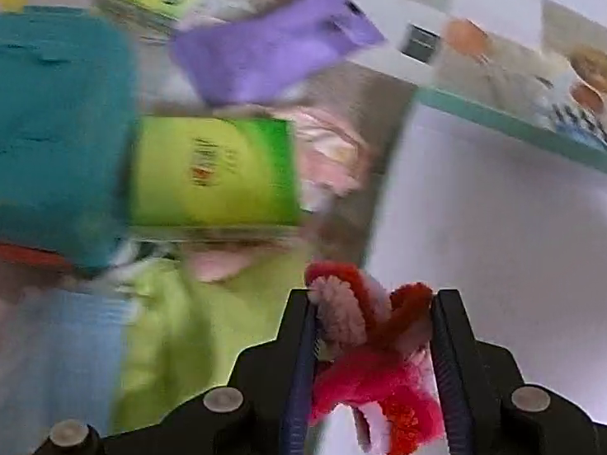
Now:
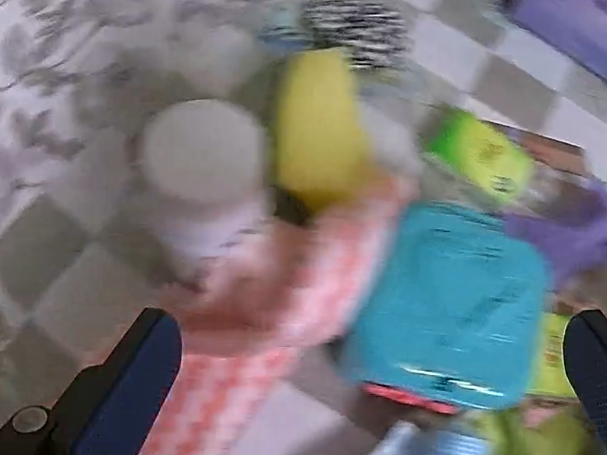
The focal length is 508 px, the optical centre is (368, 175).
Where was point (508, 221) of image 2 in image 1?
[187, 36]
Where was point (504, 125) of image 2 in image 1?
out of view
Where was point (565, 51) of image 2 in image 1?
out of view
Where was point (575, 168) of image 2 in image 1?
out of view
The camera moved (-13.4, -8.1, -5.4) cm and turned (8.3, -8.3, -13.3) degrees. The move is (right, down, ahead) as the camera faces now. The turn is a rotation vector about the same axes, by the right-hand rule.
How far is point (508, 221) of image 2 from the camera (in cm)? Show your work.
Same point in image 1: (187, 36)
Lens distortion: too large to triangulate
Depth ≈ 32.0 cm
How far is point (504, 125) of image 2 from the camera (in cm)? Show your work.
Same point in image 1: out of view, so can't triangulate
Depth ≈ 37.6 cm
